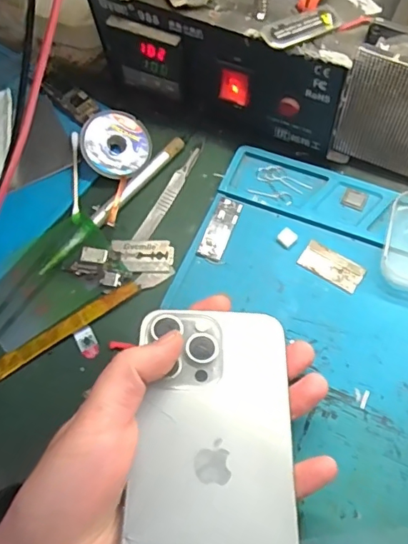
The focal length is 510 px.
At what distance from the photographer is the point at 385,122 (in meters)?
0.30

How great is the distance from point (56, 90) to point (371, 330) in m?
0.28

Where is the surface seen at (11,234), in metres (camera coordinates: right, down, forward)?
(-0.120, -0.023, 0.329)

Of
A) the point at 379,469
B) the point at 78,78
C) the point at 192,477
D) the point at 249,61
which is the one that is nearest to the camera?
the point at 192,477

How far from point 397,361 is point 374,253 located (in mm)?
69

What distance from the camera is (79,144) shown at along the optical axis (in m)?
0.35

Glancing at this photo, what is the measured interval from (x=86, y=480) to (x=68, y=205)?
19.2 centimetres

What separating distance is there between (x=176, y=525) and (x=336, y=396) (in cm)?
11.1

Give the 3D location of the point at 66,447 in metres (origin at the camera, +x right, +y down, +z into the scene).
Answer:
(-0.056, 0.072, 0.210)

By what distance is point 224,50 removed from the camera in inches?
11.55

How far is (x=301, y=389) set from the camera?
254 mm

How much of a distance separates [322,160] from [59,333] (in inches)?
7.89

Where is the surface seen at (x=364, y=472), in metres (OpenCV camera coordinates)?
(0.084, 0.105, 0.256)

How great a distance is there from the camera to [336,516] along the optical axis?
24.9 cm

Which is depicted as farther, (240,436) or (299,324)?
(299,324)

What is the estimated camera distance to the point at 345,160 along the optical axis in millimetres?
331

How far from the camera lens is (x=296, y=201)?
32.9 centimetres

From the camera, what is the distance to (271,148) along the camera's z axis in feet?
1.13

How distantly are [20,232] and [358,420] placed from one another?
0.770ft

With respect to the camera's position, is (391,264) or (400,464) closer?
(400,464)

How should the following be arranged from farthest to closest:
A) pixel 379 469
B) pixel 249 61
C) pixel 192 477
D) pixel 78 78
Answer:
pixel 78 78 > pixel 249 61 > pixel 379 469 > pixel 192 477

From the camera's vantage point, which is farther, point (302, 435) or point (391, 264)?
point (391, 264)

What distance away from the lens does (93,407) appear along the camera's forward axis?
219 mm
